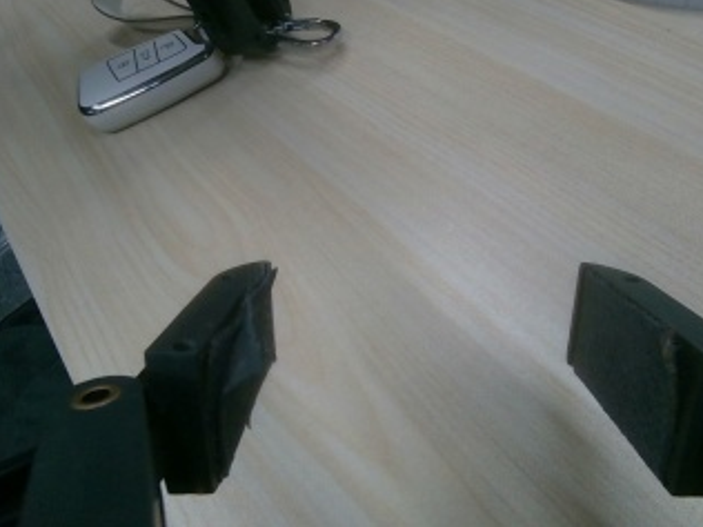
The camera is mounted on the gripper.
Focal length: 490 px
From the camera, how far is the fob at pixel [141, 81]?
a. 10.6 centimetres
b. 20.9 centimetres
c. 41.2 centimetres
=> b. 20.9 centimetres
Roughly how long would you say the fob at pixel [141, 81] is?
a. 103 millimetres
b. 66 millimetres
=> b. 66 millimetres
